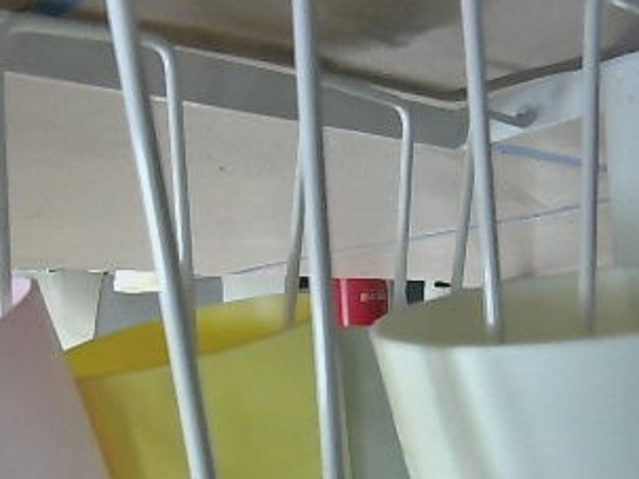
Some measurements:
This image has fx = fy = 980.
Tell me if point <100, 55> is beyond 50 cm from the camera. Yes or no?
No

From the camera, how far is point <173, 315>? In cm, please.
Point <173, 315> sits about 13.6 cm away.

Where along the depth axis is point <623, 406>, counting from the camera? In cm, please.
14.3 cm from the camera.

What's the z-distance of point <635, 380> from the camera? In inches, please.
Close to 5.6 in.

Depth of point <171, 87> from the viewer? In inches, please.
9.1 in or so.

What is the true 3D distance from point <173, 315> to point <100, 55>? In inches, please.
The distance is about 5.1 in.

